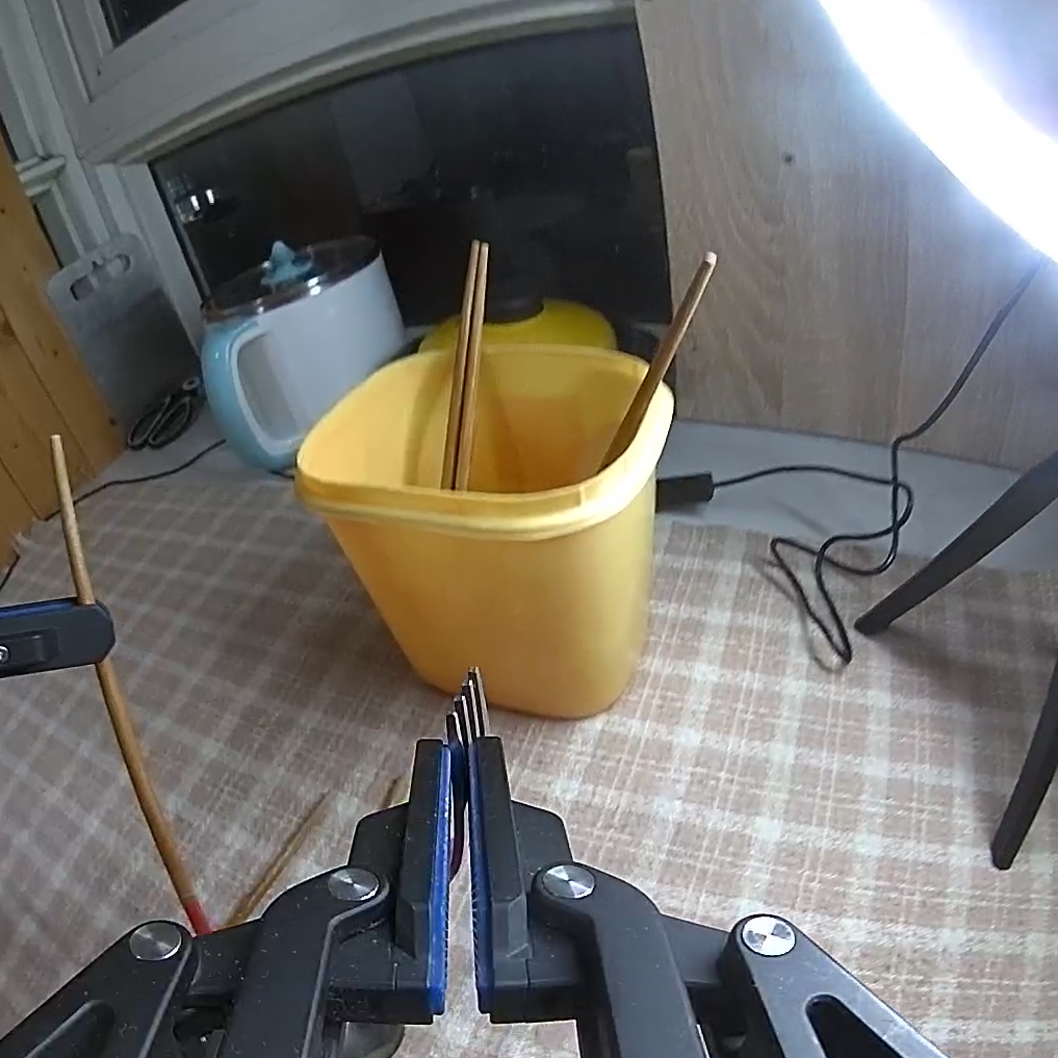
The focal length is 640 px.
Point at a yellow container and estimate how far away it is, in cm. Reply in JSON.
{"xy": [519, 574], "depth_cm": 22.5}
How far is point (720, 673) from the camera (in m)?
0.298
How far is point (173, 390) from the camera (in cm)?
72.6
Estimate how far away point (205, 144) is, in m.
0.551
